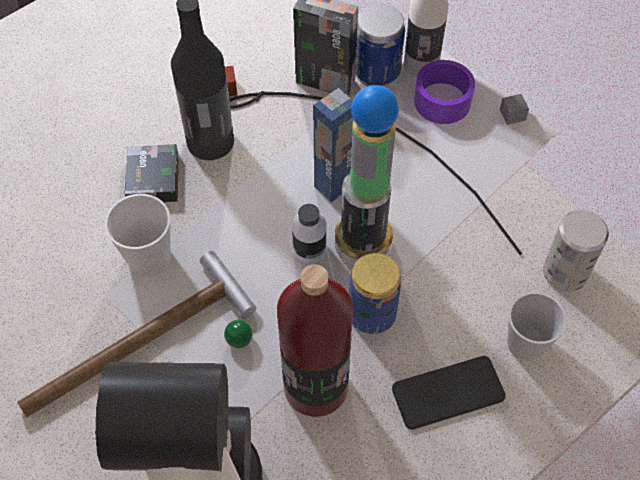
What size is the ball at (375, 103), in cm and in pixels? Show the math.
Real size: about 5.5 cm
Endpoints: (375, 85), (375, 132)
Size in pixels = 132 - 85 = 47 px
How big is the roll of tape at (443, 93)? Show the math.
Real size: about 10.5 cm
Endpoints: (440, 123), (448, 60)
Size in pixels = sqrt((448 - 440)^2 + (123 - 60)^2) = 64 px
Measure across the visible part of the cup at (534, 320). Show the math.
Real size: about 9.1 cm
Endpoints: (509, 347), (555, 299)
Size in pixels = sqrt((555 - 509)^2 + (347 - 299)^2) = 66 px
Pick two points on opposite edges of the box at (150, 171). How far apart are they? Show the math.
Real size: about 7.8 cm
Endpoints: (126, 171), (177, 173)
Size in pixels = sqrt((177 - 126)^2 + (173 - 171)^2) = 51 px
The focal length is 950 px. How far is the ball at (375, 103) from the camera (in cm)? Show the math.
Depth = focal length * real size / size in pixels = 950 * 5.5 / 47 = 111.2 cm
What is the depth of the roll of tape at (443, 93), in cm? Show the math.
Depth = focal length * real size / size in pixels = 950 * 10.5 / 64 = 155.9 cm
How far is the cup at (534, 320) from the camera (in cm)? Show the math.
Depth = focal length * real size / size in pixels = 950 * 9.1 / 66 = 131.0 cm
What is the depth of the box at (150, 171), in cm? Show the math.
Depth = focal length * real size / size in pixels = 950 * 7.8 / 51 = 145.3 cm
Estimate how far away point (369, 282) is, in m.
1.241
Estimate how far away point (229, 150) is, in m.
1.495
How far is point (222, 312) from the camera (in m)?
1.353
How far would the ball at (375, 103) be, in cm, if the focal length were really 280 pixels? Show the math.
Depth = focal length * real size / size in pixels = 280 * 5.5 / 47 = 32.8 cm
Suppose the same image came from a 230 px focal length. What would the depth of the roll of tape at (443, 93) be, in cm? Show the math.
Depth = focal length * real size / size in pixels = 230 * 10.5 / 64 = 37.7 cm
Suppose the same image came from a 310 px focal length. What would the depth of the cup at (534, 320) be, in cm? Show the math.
Depth = focal length * real size / size in pixels = 310 * 9.1 / 66 = 42.7 cm
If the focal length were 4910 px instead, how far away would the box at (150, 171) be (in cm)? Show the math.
Depth = focal length * real size / size in pixels = 4910 * 7.8 / 51 = 750.9 cm
